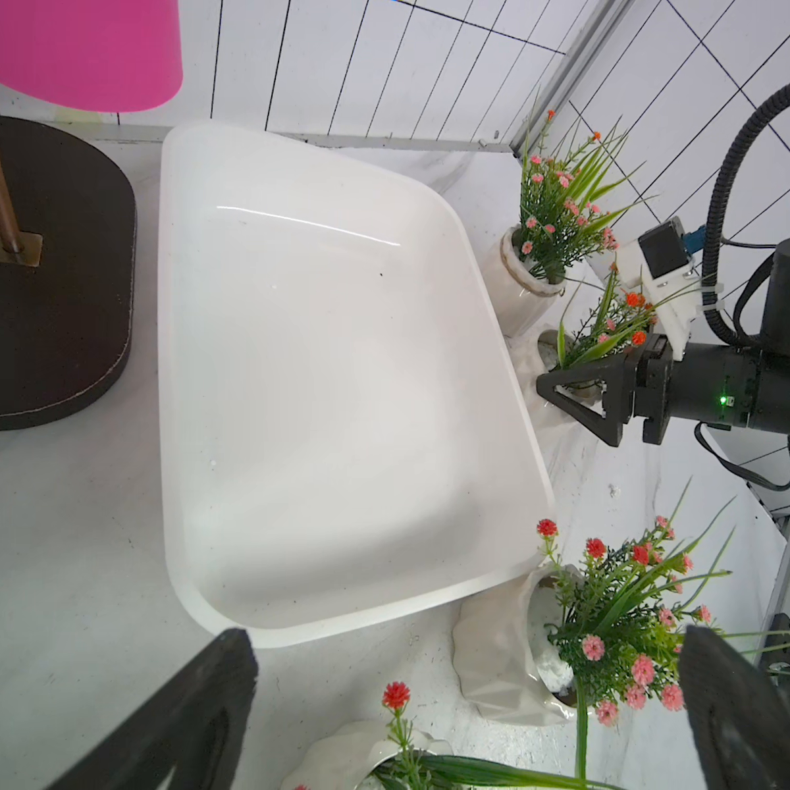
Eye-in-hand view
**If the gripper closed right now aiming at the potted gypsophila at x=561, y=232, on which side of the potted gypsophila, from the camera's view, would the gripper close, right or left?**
Left.

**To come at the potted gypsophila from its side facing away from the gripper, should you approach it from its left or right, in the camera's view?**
Right.

